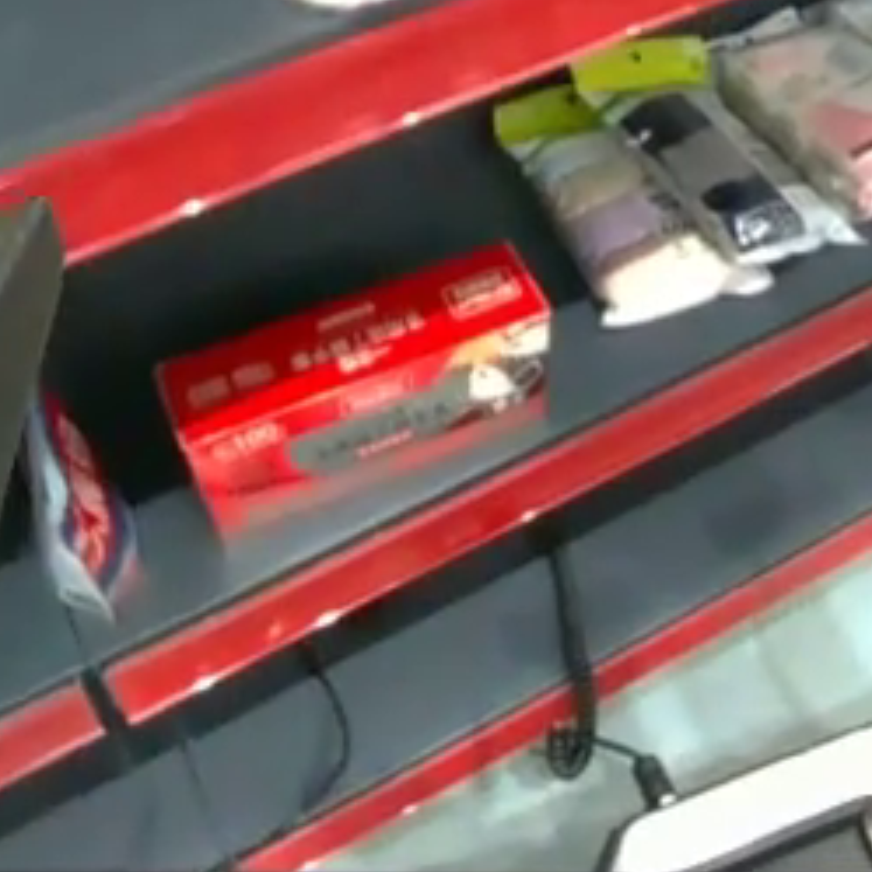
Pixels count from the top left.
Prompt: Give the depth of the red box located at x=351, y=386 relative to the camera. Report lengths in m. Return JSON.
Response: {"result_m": 0.681}

